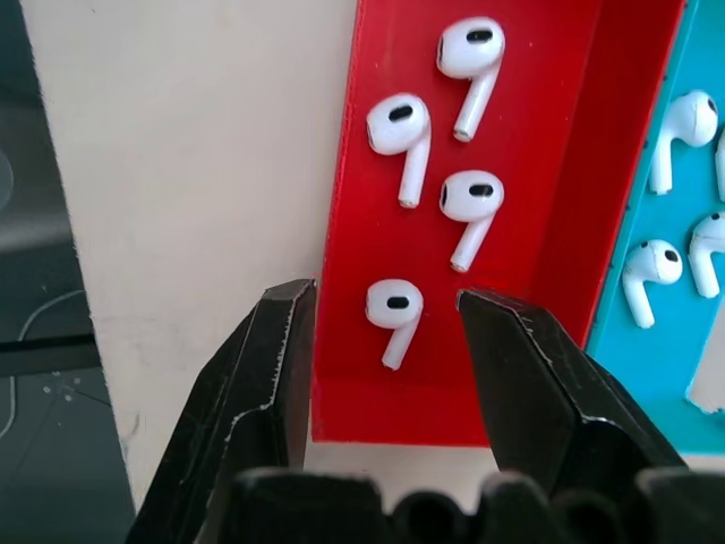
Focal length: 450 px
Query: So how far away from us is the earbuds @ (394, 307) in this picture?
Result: approximately 0.135 meters
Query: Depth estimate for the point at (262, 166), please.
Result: approximately 0.131 meters
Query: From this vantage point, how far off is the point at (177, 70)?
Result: approximately 0.122 meters
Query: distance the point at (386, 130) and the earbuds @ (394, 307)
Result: approximately 0.051 meters
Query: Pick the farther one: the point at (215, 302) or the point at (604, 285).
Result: the point at (215, 302)
